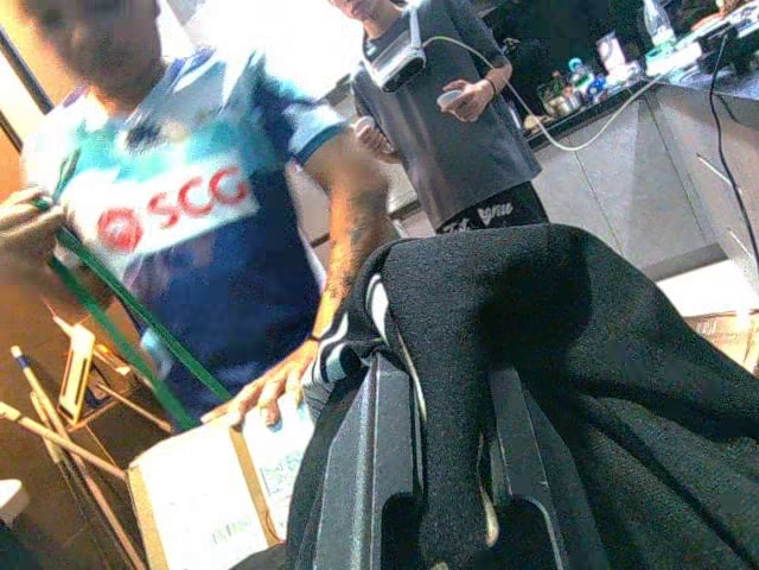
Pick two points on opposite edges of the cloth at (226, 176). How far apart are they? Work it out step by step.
True size ≈ 35.1 cm
Endpoints: (122, 280), (308, 97)
Size in pixels = √((308 − 122)² + (280 − 97)²) = 261 px
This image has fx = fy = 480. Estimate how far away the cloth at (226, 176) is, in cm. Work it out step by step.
Distance from the camera = focal length × true size ÷ size in pixels = 480 × 35.1 ÷ 261 = 64.6 cm
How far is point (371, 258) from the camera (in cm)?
10.9
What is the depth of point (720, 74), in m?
0.86
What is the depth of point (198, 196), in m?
0.63
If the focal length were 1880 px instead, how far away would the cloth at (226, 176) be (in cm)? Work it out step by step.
Distance from the camera = focal length × true size ÷ size in pixels = 1880 × 35.1 ÷ 261 = 252.8 cm
